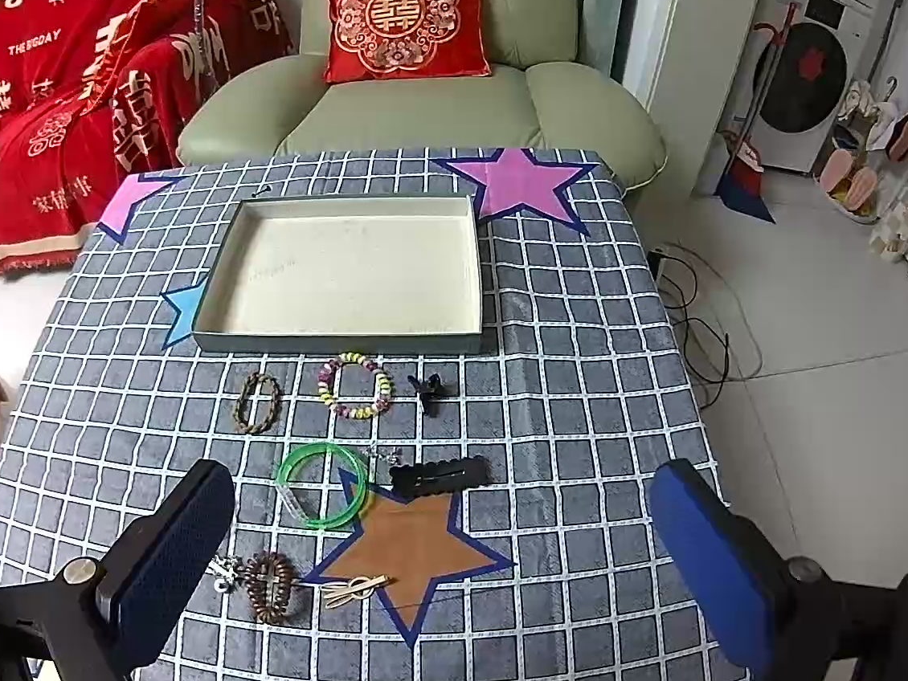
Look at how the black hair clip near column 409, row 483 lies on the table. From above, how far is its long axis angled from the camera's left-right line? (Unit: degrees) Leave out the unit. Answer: 11
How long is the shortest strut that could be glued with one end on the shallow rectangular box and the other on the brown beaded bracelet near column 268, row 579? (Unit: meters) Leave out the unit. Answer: 0.193
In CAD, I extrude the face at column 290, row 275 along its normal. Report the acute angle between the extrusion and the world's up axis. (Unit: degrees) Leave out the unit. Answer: 2
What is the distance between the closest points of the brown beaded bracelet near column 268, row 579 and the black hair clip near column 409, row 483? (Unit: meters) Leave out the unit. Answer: 0.107
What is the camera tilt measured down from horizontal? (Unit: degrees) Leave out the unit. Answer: 54
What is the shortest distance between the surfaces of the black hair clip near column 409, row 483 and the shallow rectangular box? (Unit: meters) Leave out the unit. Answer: 0.105
